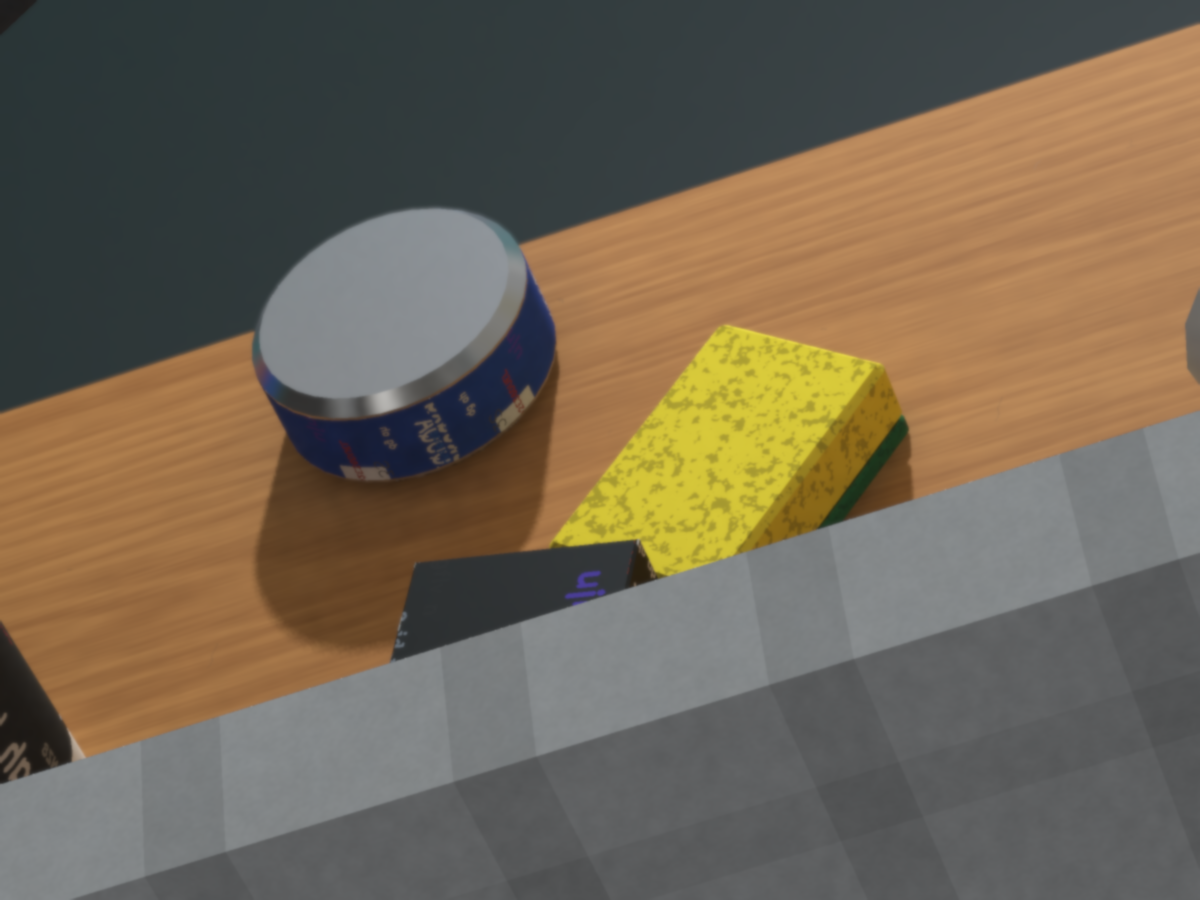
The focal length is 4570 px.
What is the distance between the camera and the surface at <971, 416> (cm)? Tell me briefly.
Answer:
The surface at <971, 416> appears at a camera distance of 126 cm.
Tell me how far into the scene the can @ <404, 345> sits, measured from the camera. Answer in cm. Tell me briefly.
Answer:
Relative to the camera, the can @ <404, 345> sits at a depth of 131 cm.
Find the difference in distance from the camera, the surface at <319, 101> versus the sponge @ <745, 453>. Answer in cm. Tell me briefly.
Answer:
The surface at <319, 101> sits deeper in the scene than the sponge @ <745, 453>, by 149 cm.
